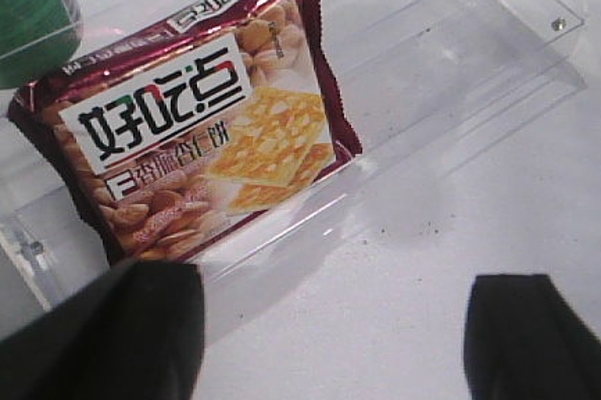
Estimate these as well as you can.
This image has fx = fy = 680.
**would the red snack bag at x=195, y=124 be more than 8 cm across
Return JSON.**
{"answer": true}

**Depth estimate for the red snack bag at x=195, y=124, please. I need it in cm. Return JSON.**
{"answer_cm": 31.2}

